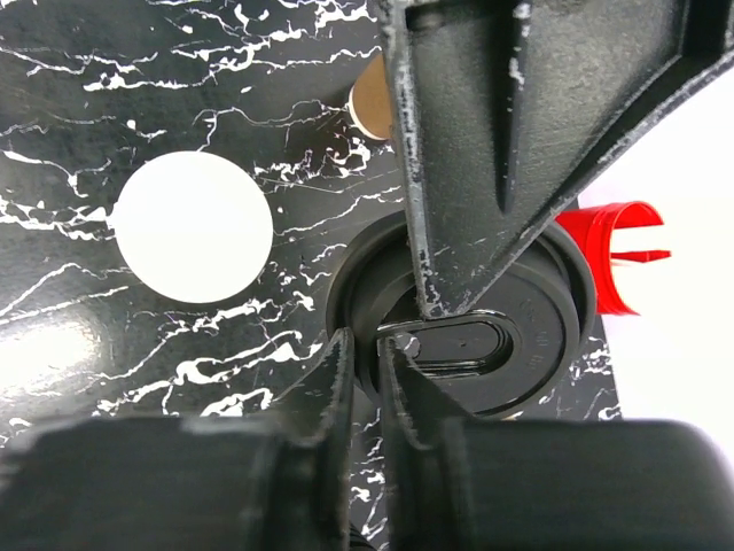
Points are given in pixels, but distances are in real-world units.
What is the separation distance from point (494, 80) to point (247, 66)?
341mm

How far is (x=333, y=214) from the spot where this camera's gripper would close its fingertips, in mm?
276

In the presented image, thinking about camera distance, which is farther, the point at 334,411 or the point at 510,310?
the point at 510,310

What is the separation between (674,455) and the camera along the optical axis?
0.032m

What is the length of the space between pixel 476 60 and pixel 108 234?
1.025ft

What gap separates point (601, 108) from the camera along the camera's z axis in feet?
0.310

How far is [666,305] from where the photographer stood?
0.393 meters

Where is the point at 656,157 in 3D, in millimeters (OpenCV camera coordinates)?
(327, -140, 509)

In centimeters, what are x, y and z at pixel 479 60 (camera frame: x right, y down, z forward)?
(2.1, -4.2, 8.6)

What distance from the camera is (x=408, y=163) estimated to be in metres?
0.095

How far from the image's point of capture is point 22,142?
0.294 m

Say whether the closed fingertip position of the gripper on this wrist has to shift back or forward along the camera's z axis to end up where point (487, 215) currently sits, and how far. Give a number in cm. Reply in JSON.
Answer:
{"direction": "back", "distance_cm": 4.0}

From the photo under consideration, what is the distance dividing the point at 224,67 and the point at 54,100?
0.408ft

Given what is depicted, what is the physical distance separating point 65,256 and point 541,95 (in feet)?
1.066

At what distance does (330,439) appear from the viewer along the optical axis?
85mm

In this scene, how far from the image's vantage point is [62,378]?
11.91 inches

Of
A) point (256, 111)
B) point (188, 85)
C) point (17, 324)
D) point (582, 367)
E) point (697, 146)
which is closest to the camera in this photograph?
point (17, 324)

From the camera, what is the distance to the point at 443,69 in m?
0.086

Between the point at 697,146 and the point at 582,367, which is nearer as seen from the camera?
the point at 697,146

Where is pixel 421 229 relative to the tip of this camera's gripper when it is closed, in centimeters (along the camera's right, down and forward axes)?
(1.4, -3.2, -4.2)

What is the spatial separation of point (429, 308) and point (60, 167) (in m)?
0.304

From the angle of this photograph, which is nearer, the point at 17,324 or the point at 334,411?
the point at 334,411

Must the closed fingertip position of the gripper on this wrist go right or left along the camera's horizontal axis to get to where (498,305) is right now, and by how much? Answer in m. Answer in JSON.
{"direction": "right", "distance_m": 0.042}

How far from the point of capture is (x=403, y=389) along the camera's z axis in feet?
0.309

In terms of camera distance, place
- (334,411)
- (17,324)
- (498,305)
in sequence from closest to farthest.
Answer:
(334,411) < (498,305) < (17,324)

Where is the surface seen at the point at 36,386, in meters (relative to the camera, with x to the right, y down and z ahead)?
(-0.223, 0.070, 0.295)

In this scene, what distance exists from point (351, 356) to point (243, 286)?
0.530ft
